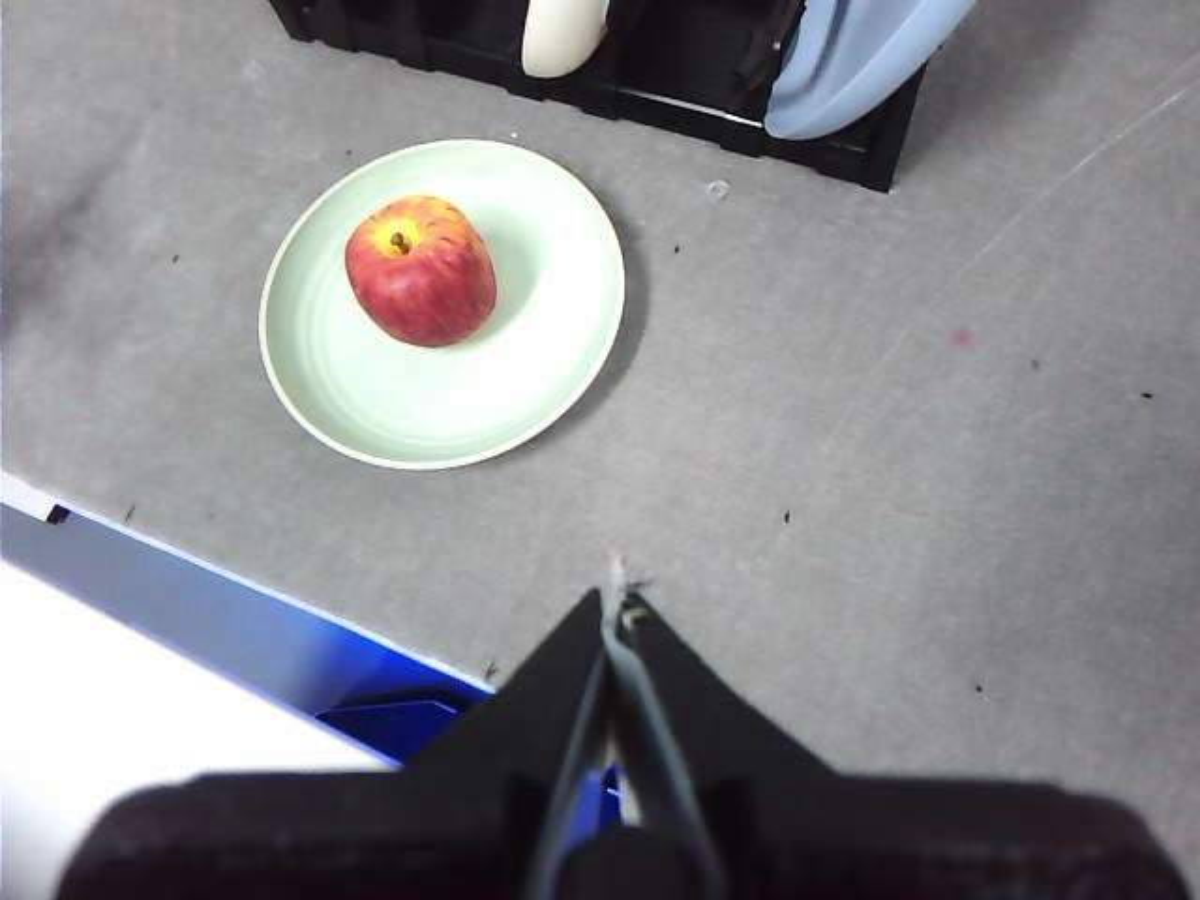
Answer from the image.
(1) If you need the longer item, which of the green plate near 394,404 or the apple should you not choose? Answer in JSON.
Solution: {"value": "the apple"}
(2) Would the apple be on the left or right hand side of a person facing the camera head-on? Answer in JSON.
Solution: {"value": "right"}
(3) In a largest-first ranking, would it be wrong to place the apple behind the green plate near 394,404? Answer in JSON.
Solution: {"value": "no"}
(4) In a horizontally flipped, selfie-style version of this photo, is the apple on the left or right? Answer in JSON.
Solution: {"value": "right"}
